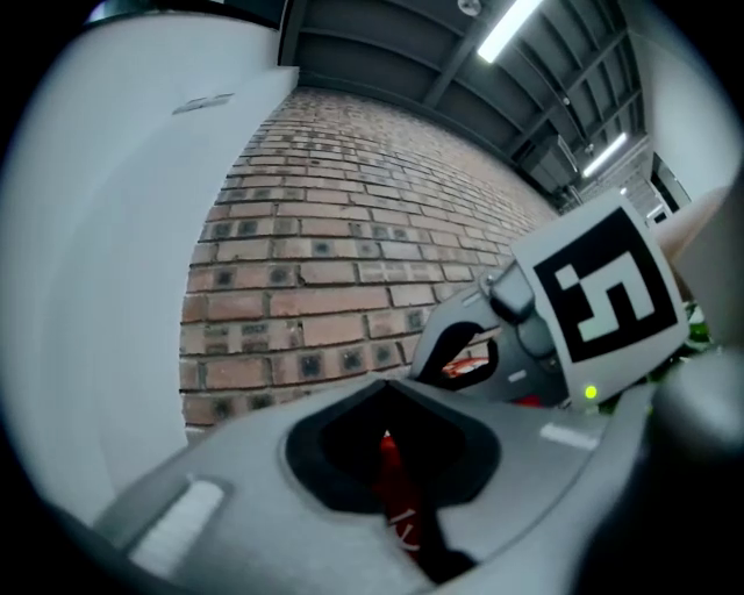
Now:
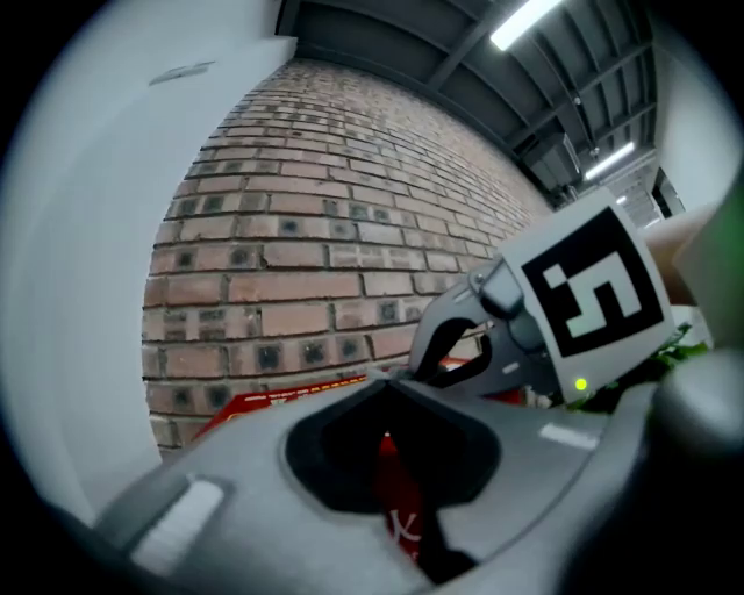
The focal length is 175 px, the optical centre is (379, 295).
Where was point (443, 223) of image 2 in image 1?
[455, 237]
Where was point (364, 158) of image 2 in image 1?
[378, 182]
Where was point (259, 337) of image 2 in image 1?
[301, 347]
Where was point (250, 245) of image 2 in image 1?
[287, 265]
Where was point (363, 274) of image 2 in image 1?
[390, 288]
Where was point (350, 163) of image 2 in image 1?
[366, 188]
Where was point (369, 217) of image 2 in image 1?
[389, 237]
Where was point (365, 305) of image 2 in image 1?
[394, 314]
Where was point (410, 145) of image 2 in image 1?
[417, 166]
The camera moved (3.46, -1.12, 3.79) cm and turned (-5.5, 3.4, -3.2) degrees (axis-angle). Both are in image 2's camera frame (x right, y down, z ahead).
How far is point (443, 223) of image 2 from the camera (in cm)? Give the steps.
In image 1: (455, 237)
Lens distortion: small
Corrected for the turn = (455, 237) rotated by (5.5, -3.4, 3.2) degrees = (449, 224)
Parallax in x = 449 - 443 = 6 px, too small to triangulate
Depth by eye ≈ 50.8 cm
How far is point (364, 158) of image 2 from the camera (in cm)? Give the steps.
In image 1: (378, 182)
Lens distortion: too large to triangulate
Depth by eye ≈ 45.0 cm
